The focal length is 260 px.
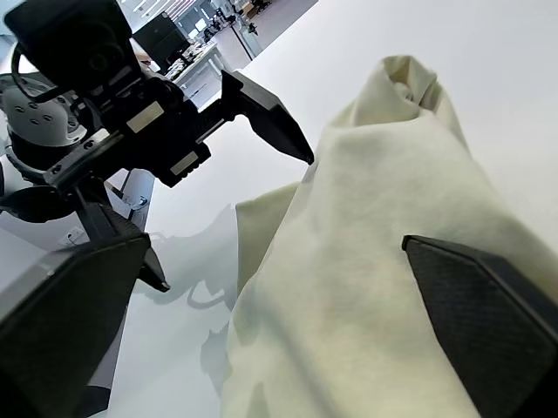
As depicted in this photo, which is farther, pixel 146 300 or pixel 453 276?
pixel 146 300

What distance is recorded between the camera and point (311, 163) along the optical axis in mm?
161

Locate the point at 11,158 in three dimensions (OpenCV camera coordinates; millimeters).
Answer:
(-235, -56, 230)

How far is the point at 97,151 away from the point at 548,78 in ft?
0.91

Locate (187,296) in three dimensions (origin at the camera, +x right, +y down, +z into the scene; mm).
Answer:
(-85, 70, 248)

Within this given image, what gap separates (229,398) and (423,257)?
0.415 ft

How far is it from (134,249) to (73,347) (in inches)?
1.33

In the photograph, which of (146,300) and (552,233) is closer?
(552,233)

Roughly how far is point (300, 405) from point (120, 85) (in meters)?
0.19

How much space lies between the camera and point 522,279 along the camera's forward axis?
0.193 ft

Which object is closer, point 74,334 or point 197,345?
point 74,334

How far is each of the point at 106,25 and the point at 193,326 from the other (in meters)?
0.20

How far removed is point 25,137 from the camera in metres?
0.22

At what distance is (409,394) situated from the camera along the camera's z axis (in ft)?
0.32

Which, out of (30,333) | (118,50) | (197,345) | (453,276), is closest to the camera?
(30,333)

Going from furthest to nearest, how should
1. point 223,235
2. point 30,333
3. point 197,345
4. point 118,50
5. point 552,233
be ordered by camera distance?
1. point 223,235
2. point 197,345
3. point 118,50
4. point 552,233
5. point 30,333

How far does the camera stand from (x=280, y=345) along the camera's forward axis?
0.13 m

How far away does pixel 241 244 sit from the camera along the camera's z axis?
0.708 ft

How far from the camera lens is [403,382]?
0.322ft

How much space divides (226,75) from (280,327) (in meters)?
0.16

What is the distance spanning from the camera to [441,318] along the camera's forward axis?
7.8 cm

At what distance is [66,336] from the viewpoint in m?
0.06

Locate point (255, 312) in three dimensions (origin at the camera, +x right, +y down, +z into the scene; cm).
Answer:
(-1.4, 5.4, 15.9)
